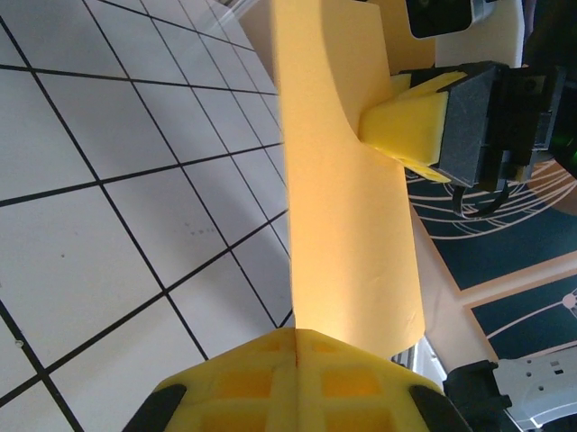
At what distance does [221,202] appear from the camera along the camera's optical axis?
0.395m

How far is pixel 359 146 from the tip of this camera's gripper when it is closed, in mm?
107

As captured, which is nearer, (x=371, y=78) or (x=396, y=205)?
(x=371, y=78)

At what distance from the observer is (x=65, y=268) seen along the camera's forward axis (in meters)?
0.227

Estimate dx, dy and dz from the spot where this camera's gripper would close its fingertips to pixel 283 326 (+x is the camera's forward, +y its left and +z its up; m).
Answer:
(0.293, 0.005, -0.083)

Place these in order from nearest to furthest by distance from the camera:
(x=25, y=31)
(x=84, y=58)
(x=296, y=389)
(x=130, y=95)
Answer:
(x=296, y=389) < (x=25, y=31) < (x=84, y=58) < (x=130, y=95)

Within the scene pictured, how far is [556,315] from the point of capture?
68.7 cm

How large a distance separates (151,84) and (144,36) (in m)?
0.076

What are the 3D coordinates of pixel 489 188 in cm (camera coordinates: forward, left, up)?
(19.9, -11.4, 1.7)

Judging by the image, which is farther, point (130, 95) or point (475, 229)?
point (475, 229)

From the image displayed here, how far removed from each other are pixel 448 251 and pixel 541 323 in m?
0.226

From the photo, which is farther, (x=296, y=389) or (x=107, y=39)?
(x=107, y=39)

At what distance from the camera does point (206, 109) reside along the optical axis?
459 mm

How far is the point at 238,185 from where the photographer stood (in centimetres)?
43.7

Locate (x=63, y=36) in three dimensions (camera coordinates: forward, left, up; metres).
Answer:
(0.313, 0.198, 0.162)

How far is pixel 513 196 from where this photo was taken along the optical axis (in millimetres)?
661

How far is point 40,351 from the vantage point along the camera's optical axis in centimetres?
19.6

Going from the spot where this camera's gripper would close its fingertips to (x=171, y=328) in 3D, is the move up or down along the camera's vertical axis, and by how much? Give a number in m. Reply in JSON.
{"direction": "down", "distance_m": 0.051}

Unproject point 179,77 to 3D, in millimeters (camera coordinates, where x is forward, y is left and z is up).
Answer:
(440, 133, 174)

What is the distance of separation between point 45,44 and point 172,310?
9.59 inches

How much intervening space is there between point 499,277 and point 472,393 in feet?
1.157

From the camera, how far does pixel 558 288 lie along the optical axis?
0.674m

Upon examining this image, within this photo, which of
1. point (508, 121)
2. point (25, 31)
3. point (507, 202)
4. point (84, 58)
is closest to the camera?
point (508, 121)

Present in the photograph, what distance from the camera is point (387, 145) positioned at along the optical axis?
167 millimetres

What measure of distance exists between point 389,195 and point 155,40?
0.383 metres

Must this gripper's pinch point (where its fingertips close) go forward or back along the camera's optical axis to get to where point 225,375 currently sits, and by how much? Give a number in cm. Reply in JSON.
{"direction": "back", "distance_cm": 2.3}

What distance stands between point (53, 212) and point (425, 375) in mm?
678
